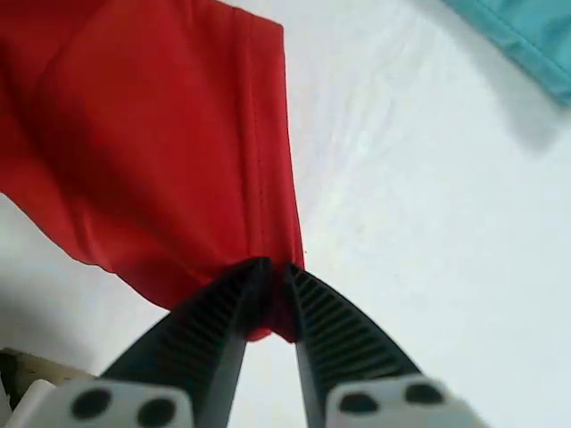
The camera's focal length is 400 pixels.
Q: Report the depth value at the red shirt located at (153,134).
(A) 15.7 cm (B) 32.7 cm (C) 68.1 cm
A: A
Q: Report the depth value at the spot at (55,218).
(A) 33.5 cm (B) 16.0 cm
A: B
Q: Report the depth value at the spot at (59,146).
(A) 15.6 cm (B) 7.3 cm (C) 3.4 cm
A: A
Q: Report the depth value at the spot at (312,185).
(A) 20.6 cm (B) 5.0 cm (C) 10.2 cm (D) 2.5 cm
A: A
